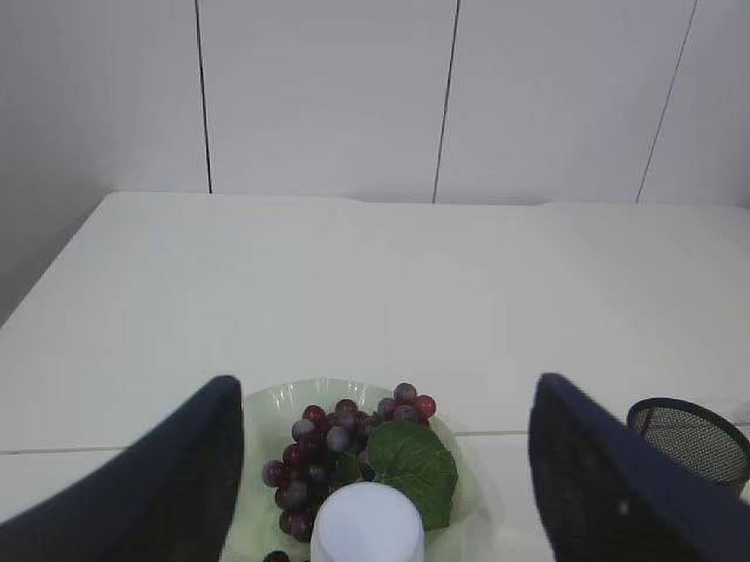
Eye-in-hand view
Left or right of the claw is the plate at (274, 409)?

left

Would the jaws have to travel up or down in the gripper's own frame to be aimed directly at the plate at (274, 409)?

down

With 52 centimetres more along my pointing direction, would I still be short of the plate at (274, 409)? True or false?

false

